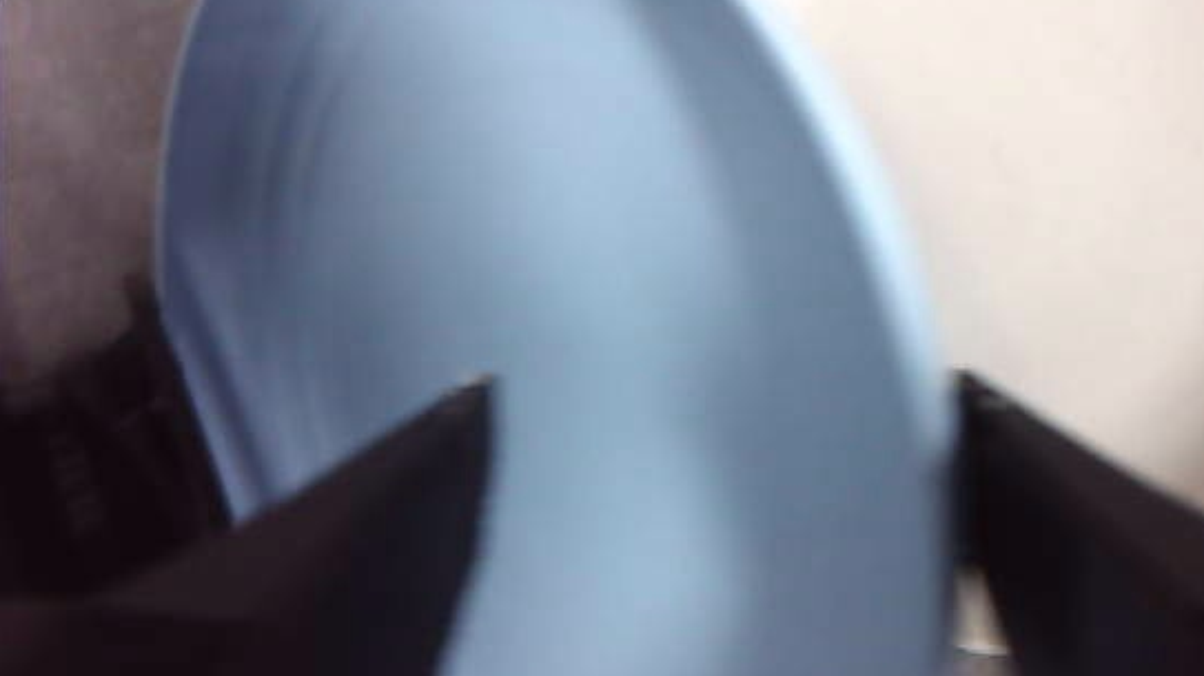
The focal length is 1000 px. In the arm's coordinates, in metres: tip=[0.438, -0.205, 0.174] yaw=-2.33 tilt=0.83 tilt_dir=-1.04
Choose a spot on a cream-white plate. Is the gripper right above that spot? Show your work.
Cream-white plate: pixel (1105, 114)
Where the gripper would land: (666, 451)
Error right in the image ≈ 0.100 m
Error up in the image ≈ 0.079 m
Image right, in the arm's axes = (cos(yaw), sin(yaw)) = (cos(-2.33), sin(-2.33)) = (-0.688, -0.725)
Image up, in the arm's axes = (-sin(yaw), cos(yaw)) = (0.725, -0.688)
Move = error right · image right + error up · image up = 0.100 · (-0.688, -0.725) + 0.079 · (0.725, -0.688) = (-0.012, -0.127) m
Goal = tip + move = (0.438, -0.205) + (-0.012, -0.127) = (0.426, -0.332) m
Length of the move = √((-0.012)² + (-0.127)²) = 0.128 m
Lined up (within 0.02 m)? 0.128 ≥ 0.02, so no
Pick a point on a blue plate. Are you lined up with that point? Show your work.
Blue plate: pixel (553, 313)
Where the gripper would land: (666, 451)
Error right in the image ≈ -0.018 m
Error up in the image ≈ 0.025 m
Image right, in the arm's axes = (cos(yaw), sin(yaw)) = (cos(-2.33), sin(-2.33)) = (-0.688, -0.725)
Image up, in the arm's axes = (-sin(yaw), cos(yaw)) = (0.725, -0.688)
Move = error right · image right + error up · image up = -0.018 · (-0.688, -0.725) + 0.025 · (0.725, -0.688) = (0.031, -0.004) m
Goal = tip + move = (0.438, -0.205) + (0.031, -0.004) = (0.469, -0.209) m
Length of the move = √(0.031² + (-0.004)²) = 0.031 m
Lined up (within 0.02 m)? 0.031 ≥ 0.02, so no
